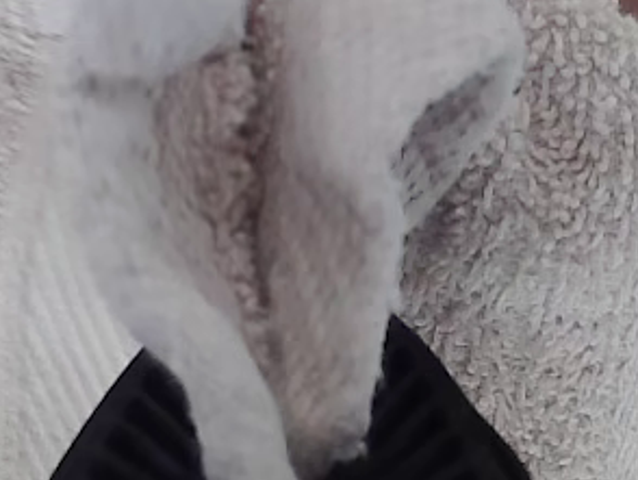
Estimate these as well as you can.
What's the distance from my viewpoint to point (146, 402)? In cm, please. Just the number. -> 11.9
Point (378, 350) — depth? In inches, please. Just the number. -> 5.0
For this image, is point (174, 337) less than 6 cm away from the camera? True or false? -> False
